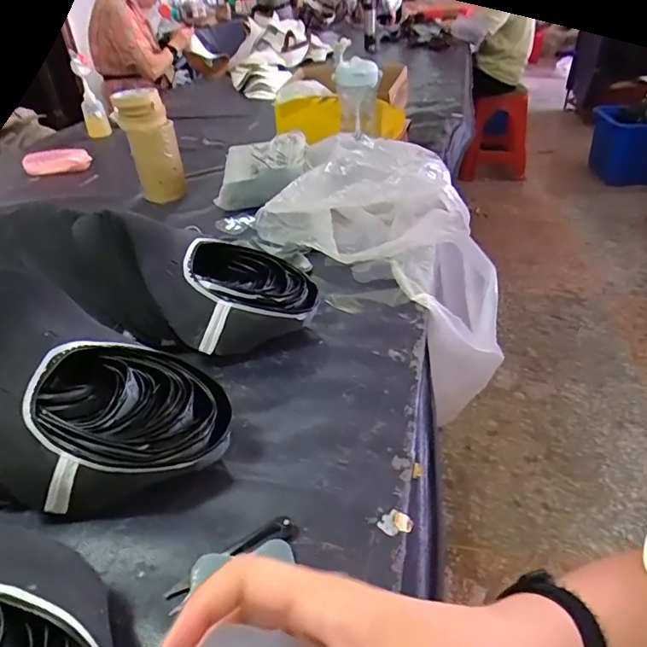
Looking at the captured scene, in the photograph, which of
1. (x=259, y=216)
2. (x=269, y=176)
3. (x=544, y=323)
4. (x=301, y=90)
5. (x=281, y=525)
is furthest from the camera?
(x=544, y=323)

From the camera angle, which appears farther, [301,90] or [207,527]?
[301,90]

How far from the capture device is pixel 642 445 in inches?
52.54

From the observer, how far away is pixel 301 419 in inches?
19.35

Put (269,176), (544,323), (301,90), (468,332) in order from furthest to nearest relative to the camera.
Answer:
(544,323) → (301,90) → (269,176) → (468,332)

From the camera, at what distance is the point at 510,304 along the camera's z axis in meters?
1.95

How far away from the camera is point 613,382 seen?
1.52 metres

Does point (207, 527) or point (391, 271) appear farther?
point (391, 271)

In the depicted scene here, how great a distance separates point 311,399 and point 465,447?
988 mm

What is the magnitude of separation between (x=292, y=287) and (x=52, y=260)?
0.882 feet

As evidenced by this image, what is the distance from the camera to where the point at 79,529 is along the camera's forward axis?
39.1cm

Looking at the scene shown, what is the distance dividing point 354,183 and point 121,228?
1.341 feet

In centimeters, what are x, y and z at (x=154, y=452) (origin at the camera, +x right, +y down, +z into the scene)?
(-13.6, 10.4, 38.9)

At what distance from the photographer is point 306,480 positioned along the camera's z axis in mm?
427

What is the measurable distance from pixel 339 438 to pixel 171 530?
6.65 inches

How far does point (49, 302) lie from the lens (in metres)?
0.43

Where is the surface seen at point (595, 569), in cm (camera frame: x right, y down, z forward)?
(16.2, 14.7, 28.8)

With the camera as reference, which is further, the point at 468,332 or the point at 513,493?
the point at 513,493

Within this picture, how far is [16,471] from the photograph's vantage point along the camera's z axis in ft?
1.24

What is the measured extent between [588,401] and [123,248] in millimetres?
1428

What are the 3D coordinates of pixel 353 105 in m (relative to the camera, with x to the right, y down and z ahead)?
(0.064, -0.462, 1.024)

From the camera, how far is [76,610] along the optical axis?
0.939 feet

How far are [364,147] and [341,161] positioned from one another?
0.282 ft
